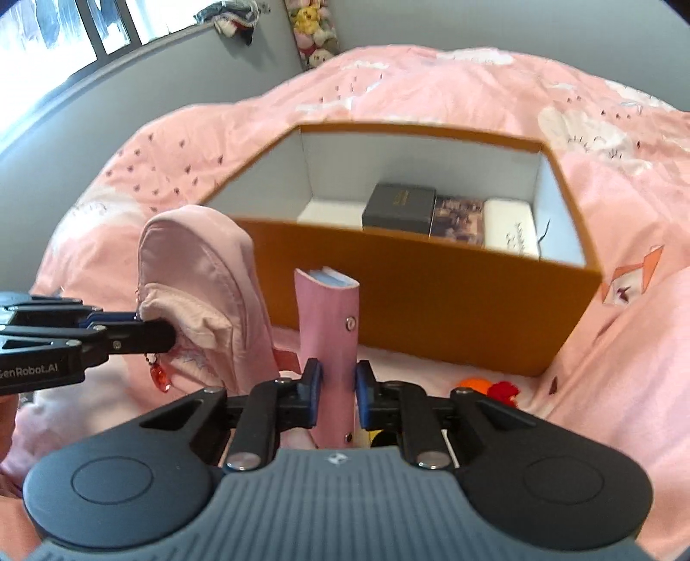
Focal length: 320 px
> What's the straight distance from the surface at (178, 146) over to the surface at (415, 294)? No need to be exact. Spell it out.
five hundred twenty-eight millimetres
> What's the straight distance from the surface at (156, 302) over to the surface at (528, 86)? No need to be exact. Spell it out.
six hundred sixteen millimetres
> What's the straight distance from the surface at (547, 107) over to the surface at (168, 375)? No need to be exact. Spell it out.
six hundred twenty millimetres
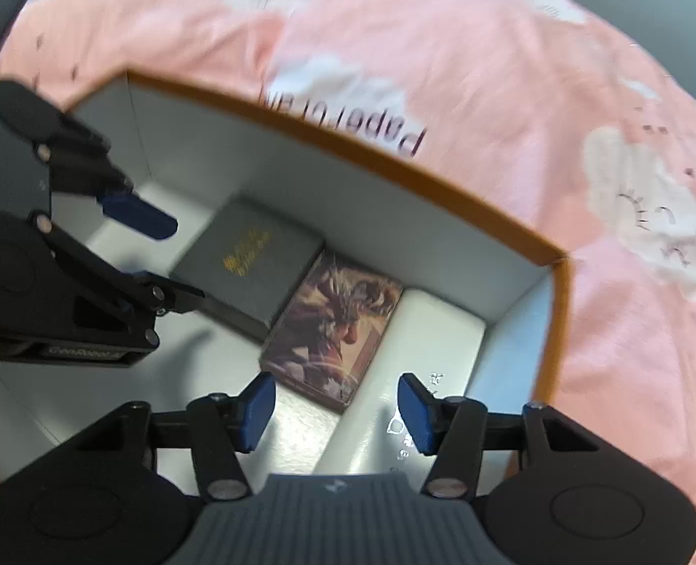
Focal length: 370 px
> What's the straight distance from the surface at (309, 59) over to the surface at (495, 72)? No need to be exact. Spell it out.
one hundred sixty-three millimetres
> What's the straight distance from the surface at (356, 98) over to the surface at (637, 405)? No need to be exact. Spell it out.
three hundred one millimetres
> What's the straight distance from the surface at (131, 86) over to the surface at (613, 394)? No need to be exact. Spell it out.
three hundred seventy-three millimetres
